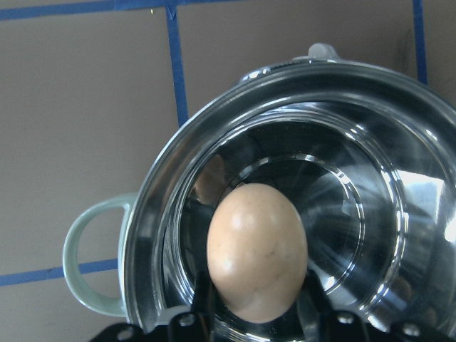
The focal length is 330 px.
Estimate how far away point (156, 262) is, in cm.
19.7
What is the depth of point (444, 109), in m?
0.195
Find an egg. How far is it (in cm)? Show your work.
Position in the image: (257, 241)
Endpoints: (257, 183), (257, 322)
Span in the image = 322 - 183 = 139 px
True span ~ 6.2 cm
Distance = focal length * true span / span in the image = 330 * 6.2 / 139 = 14.7 cm
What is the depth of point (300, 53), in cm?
31.6
